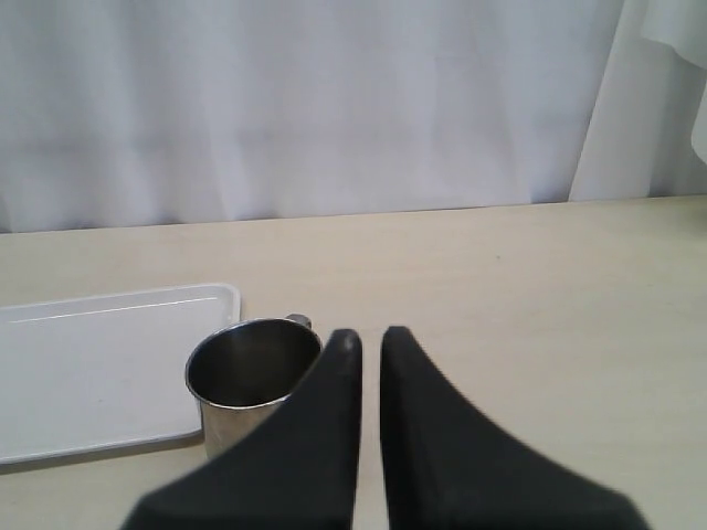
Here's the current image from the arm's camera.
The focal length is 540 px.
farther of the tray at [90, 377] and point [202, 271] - point [202, 271]
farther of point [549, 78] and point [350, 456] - point [549, 78]
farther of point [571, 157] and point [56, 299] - point [571, 157]
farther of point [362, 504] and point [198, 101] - point [198, 101]
